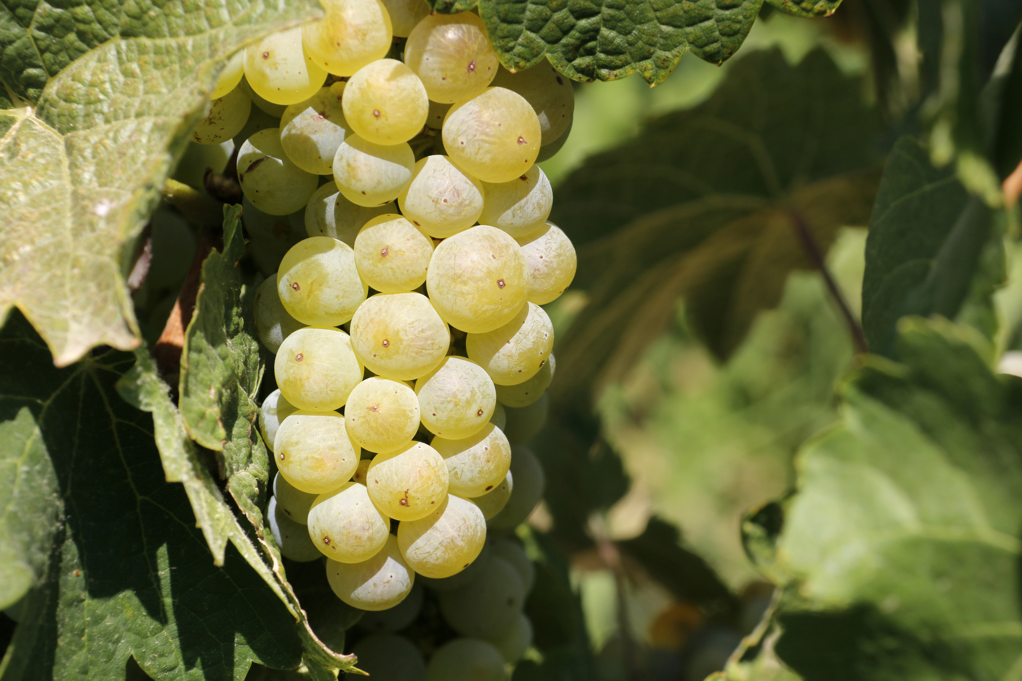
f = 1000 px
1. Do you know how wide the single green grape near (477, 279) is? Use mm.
14 mm
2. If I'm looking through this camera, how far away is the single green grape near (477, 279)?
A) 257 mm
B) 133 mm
B)
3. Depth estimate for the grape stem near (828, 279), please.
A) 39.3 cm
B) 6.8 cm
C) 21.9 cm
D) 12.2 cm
C)
